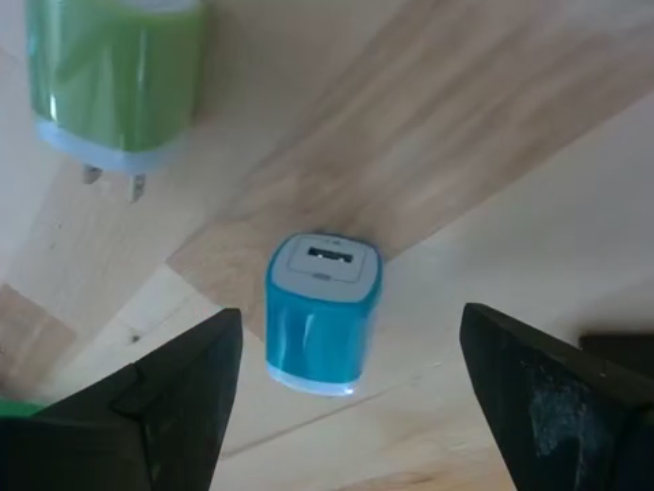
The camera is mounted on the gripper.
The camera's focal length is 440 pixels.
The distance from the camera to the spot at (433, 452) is 6.9 inches.
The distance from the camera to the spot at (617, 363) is 4.6 inches.
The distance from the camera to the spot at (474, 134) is 3.9 inches.
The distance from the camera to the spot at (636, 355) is 4.6 inches.
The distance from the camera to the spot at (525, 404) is 3.2 inches.
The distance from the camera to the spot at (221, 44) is 4.0 inches.
